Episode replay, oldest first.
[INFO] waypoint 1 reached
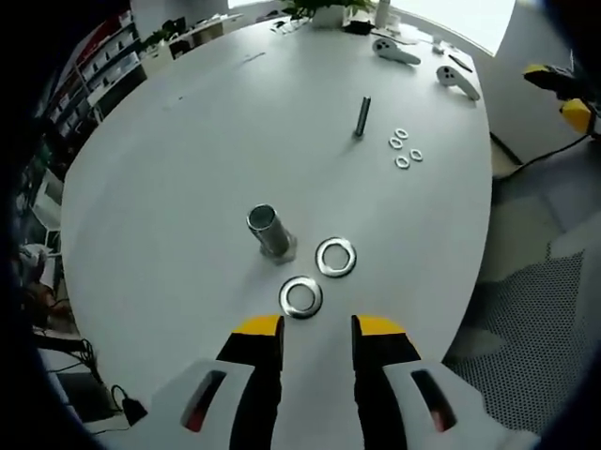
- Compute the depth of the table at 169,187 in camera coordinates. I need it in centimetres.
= 19.7
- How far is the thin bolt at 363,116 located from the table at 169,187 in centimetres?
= 24.7
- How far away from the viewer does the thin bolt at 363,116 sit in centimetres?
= 19.0
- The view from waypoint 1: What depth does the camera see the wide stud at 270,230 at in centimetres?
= 11.3
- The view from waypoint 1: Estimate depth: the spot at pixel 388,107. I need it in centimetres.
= 25.2
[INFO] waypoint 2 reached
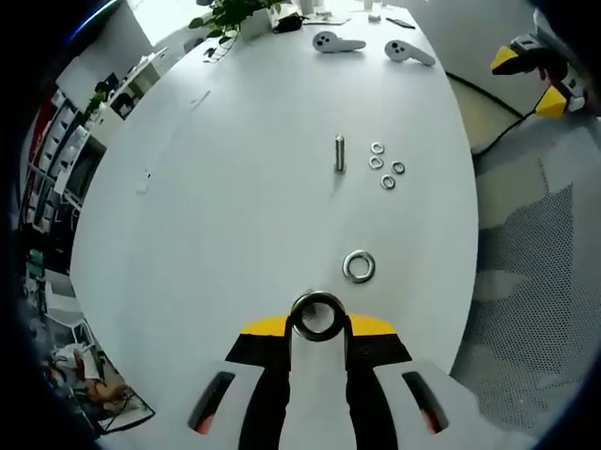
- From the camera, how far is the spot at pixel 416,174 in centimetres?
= 23.2
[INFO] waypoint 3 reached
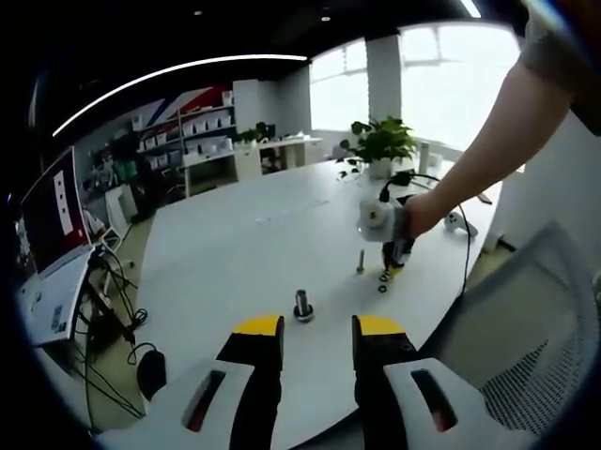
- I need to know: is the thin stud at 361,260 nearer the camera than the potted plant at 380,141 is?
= yes
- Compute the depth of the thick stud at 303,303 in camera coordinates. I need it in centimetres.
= 31.3
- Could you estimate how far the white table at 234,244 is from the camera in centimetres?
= 55.3
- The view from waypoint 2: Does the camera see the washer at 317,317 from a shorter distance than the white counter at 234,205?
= yes
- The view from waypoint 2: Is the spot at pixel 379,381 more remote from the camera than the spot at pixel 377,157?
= no
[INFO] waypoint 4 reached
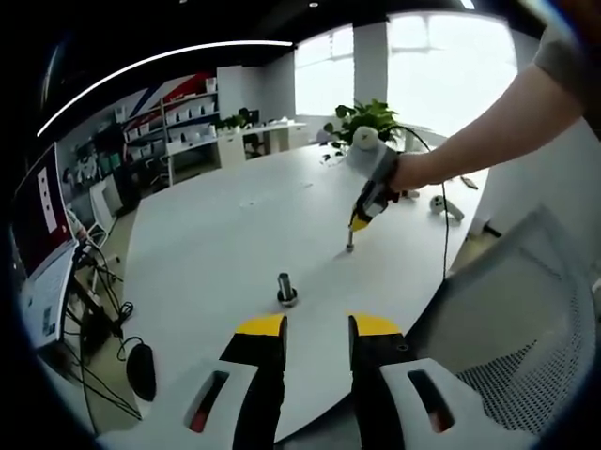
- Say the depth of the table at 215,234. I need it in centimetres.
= 50.9
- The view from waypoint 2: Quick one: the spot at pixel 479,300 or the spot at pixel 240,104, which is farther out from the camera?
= spot at pixel 240,104
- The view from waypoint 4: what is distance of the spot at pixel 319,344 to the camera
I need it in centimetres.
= 26.6
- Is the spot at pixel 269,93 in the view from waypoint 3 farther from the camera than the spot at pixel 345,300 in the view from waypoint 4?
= yes
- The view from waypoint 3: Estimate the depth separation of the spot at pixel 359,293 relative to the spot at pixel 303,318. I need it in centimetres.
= 5.7
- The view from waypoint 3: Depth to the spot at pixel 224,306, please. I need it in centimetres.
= 35.4
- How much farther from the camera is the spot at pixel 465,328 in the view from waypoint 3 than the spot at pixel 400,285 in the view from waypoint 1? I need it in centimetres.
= 9.9
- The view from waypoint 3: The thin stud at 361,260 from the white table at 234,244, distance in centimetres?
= 36.0
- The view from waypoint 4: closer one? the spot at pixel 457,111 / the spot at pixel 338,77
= spot at pixel 457,111
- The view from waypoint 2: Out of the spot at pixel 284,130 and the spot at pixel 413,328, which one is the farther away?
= spot at pixel 284,130
